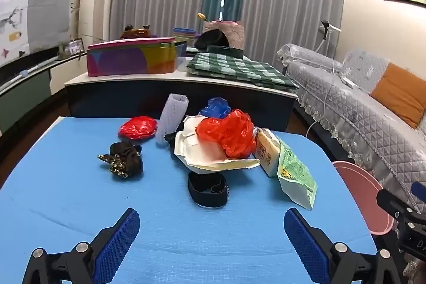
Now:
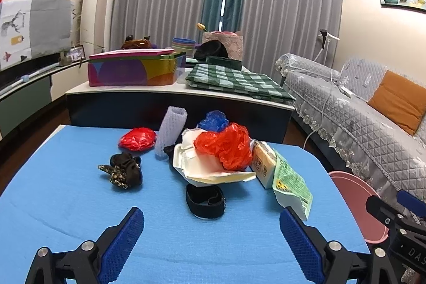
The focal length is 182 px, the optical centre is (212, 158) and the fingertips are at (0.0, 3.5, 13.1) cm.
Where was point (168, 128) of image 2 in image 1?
[169, 116]
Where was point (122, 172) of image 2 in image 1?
[122, 160]
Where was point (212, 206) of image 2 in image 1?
[215, 194]
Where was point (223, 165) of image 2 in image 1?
[226, 153]
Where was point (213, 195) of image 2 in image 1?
[216, 182]
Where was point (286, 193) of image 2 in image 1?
[291, 181]
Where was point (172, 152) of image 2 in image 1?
[174, 139]
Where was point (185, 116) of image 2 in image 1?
[186, 103]
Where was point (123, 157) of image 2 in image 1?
[123, 146]
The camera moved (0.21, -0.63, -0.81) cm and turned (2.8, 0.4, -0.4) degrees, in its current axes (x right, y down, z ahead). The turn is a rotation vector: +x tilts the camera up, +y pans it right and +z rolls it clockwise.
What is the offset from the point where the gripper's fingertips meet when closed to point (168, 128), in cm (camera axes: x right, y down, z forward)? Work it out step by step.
In image 1: (169, 116)
Lens distortion: small
With the camera's turn undone = (169, 116) rotated by (-2.8, -0.4, 0.4) degrees = (168, 125)
Shift in y = 125 − 128 = -3 px, too small to triangulate
Estimated depth ≈ 31.4 cm
Right of the camera ≈ -7.8 cm
Down from the camera ≈ -5.3 cm
Offset = (right, down, depth) − fingertips = (-7.8, -5.3, 31.4) − (0.0, 3.5, 13.1) = (-7.8, -8.8, 18.3) cm
Between the fingers? no
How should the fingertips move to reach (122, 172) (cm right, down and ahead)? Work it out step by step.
In image 1: (122, 160)
Lens distortion: small
With the camera's turn undone = (122, 160) rotated by (-2.8, -0.4, 0.4) degrees = (120, 168)
Shift in y = 168 − 172 = -4 px, too small to triangulate
Estimated depth ≈ 25.4 cm
Right of the camera ≈ -13.8 cm
Down from the camera ≈ 2.1 cm
Offset = (right, down, depth) − fingertips = (-13.8, 2.1, 25.4) − (0.0, 3.5, 13.1) = (-13.8, -1.4, 12.3) cm
Between the fingers? no
